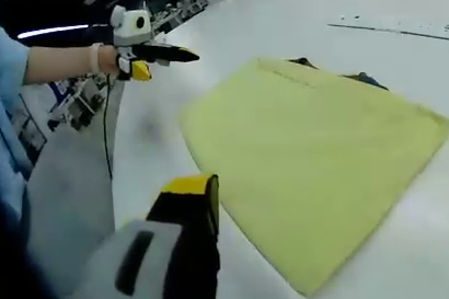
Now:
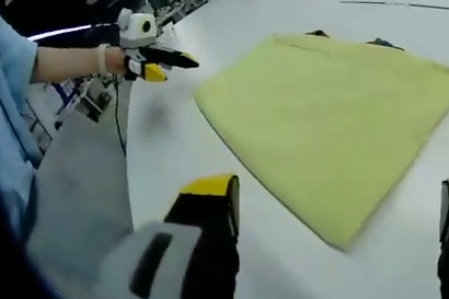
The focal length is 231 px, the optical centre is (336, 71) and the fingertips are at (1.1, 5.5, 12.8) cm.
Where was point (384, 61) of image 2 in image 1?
[368, 100]
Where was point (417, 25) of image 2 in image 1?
[407, 56]
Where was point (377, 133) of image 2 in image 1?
[353, 181]
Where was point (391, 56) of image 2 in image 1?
[375, 95]
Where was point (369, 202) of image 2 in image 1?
[343, 249]
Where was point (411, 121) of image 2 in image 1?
[389, 171]
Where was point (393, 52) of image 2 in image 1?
[377, 90]
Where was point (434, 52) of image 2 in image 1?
[421, 88]
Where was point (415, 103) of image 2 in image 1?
[395, 151]
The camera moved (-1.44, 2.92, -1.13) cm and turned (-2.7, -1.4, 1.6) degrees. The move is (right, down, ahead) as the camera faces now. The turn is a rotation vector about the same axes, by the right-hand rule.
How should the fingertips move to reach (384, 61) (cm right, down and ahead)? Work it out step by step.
Match in image 1: (368, 100)
Lens distortion: small
Corrected for the turn = (368, 100) rotated by (2.7, 1.4, -1.6) degrees = (374, 88)
Parallax in y = 88 − 61 = 27 px
Pixels from centre = 88 − 71 = 17 px
Depth = (focal length × move down − pixels from centre × move ahead) ÷ parallax = (231 × 2.92 − 17 × (-1.13)) ÷ 27 = (674.52 − (-19.21)) ÷ 27 = 693.73 ÷ 27 = 25.7 cm
Right of the camera ≈ 5.5 cm
Down from the camera ≈ -1.1 cm
Offset = (right, down, depth) − fingertips = (5.5, -1.1, 25.7) − (1.1, 5.5, 12.8) = (4.4, -6.6, 12.9) cm
Between the fingers? no
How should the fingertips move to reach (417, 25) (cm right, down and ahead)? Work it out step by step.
Match in image 1: (407, 56)
Lens distortion: too large to triangulate
Estimated depth ≈ 32.4 cm
Right of the camera ≈ 12.1 cm
Down from the camera ≈ -6.8 cm
Offset = (right, down, depth) − fingertips = (12.1, -6.8, 32.4) − (1.1, 5.5, 12.8) = (11.0, -12.3, 19.6) cm
Between the fingers? no
